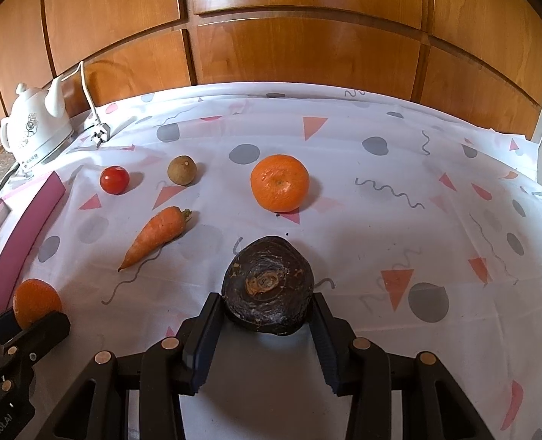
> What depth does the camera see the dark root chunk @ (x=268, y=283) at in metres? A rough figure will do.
0.11
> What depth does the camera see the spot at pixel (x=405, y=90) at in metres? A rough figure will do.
0.31
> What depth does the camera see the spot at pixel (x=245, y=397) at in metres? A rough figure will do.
0.08
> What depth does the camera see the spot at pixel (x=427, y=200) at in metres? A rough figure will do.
0.18
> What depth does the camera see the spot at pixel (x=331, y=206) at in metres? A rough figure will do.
0.17
